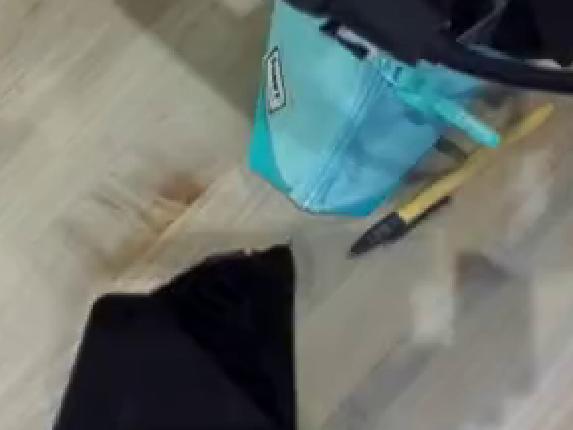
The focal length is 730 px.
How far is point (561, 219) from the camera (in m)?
0.429
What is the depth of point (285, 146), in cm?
37.7
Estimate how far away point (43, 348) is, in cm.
40.4
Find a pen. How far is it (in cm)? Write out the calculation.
Position in the image: (430, 200)
Endpoints: (353, 256), (552, 111)
Span in the image = sqrt((552 - 353)^2 + (256 - 111)^2) = 246 px
True span ≈ 14.7 cm
Depth = focal length * true span / span in the image = 730 * 14.7 / 246 = 43.6 cm
